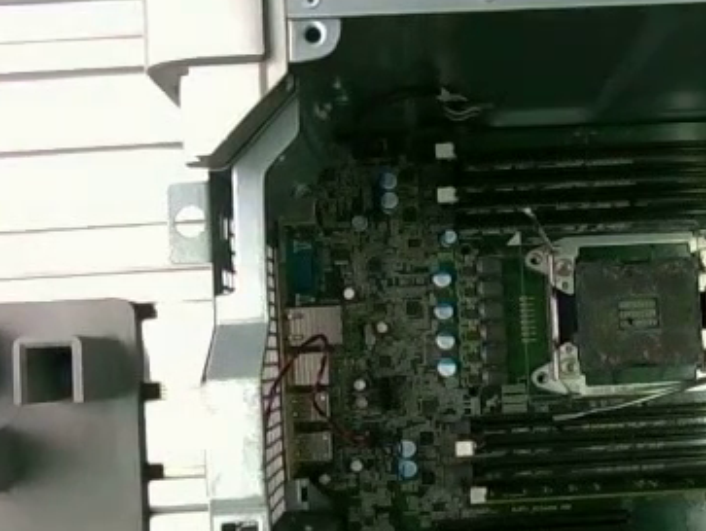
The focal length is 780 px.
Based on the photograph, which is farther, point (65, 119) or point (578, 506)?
point (65, 119)

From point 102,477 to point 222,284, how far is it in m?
0.195

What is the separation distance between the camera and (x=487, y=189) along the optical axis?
1.187 ft

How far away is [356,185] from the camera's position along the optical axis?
37.0 cm

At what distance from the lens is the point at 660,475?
34.2cm

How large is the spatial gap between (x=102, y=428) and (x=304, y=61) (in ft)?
0.770

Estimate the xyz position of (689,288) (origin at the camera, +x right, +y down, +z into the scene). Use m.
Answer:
(0.158, 0.011, 0.349)

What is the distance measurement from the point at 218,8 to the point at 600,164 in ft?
0.677

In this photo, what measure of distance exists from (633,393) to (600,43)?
6.68 inches

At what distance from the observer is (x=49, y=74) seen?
0.409m

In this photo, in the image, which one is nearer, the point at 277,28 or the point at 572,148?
the point at 277,28

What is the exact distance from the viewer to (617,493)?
0.343m

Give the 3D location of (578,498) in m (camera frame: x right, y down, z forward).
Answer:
(0.105, 0.109, 0.344)

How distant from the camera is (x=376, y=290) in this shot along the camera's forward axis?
1.192ft

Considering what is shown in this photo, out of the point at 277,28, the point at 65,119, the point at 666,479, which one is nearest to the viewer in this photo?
the point at 277,28

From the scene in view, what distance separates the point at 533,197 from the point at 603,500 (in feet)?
0.479

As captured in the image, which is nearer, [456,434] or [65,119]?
[456,434]

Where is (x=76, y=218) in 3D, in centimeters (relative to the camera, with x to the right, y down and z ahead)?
(-13.6, -2.2, 40.0)

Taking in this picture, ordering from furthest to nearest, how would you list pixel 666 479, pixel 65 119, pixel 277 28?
pixel 65 119 > pixel 666 479 > pixel 277 28

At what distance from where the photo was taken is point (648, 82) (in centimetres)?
30.6

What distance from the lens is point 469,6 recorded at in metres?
0.221

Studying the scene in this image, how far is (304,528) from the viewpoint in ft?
1.027

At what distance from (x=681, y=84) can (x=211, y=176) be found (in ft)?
0.638
